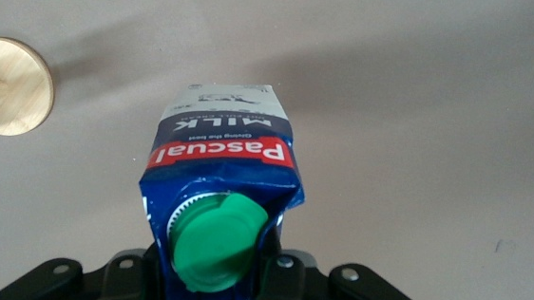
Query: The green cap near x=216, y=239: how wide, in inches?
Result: ~1.1 inches
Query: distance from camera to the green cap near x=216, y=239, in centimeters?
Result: ~11.6 centimeters
